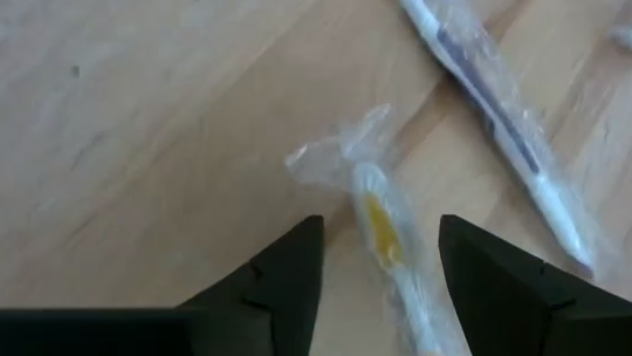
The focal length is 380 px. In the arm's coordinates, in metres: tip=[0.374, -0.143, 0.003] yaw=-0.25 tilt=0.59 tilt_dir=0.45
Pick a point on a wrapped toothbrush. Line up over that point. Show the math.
Wrapped toothbrush: at (390, 239)
Where the gripper would land: (371, 225)
Error right in the picture ≈ 0.006 m
Error up in the picture ≈ -0.005 m
Picture right, in the arm's axes = (cos(yaw), sin(yaw)) = (cos(-0.25), sin(-0.25)) = (0.969, -0.247)
Picture up, in the arm's axes = (-sin(yaw), cos(yaw)) = (0.247, 0.969)
Move = error right · picture right + error up · picture up = 0.006 · (0.969, -0.247) + (-0.005) · (0.247, 0.969) = (0.005, -0.006) m
New position = tip + move = (0.374, -0.143) + (0.005, -0.006) = (0.379, -0.149) m
Distance to move = √(0.005² + (-0.006)²) = 0.008 m
Lined up already (within 0.02 m)? 0.008 < 0.02, so yes
